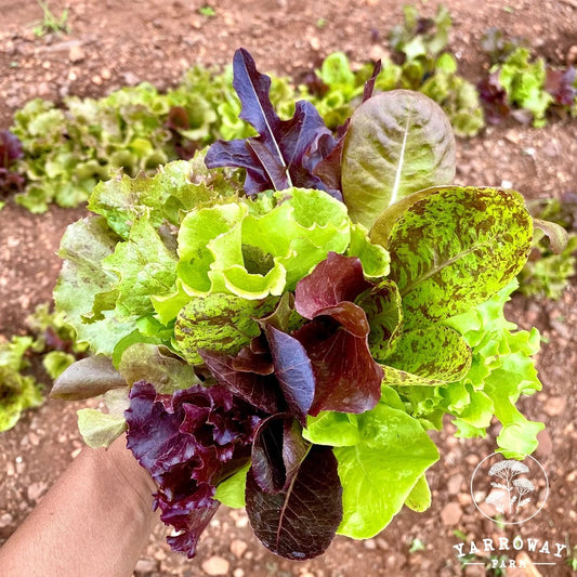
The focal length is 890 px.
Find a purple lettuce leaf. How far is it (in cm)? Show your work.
Position in the image: (189, 450)
Edges: (189, 388), (189, 556)
Span in pixels = 556 − 388 = 168 px
True span ≈ 8.2 cm
Distance from the camera = focal length × true span ÷ span in pixels = 890 × 8.2 ÷ 168 = 43.4 cm
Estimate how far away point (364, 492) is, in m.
0.444
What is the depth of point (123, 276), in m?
0.427
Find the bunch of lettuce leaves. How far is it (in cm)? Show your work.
Position in the image: (299, 317)
Edges: (82, 421), (528, 213)
Span in pixels = √((528 − 82)² + (421 − 213)²) = 492 px
True span ≈ 24.0 cm
Distance from the camera = focal length × true span ÷ span in pixels = 890 × 24.0 ÷ 492 = 43.4 cm
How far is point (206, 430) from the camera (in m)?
0.435
